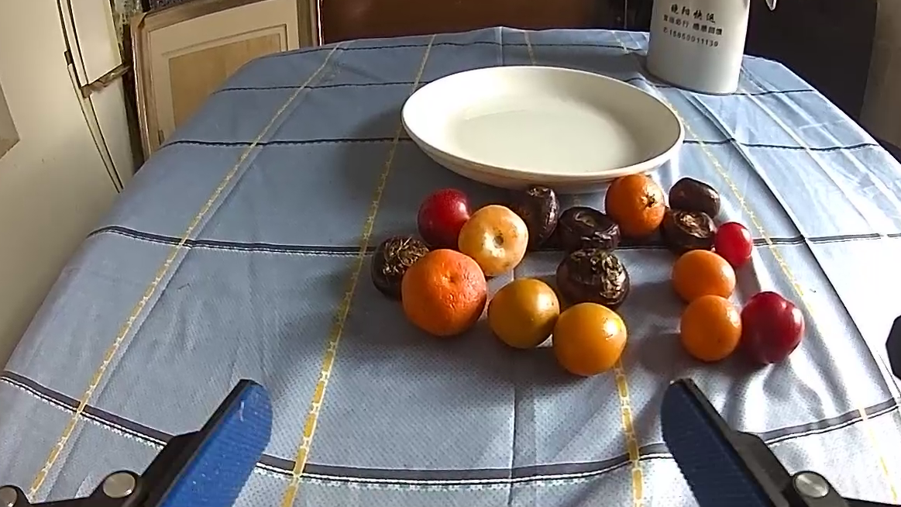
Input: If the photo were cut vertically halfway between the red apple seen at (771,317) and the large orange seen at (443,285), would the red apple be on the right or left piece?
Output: right
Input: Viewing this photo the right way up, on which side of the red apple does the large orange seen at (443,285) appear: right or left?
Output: left
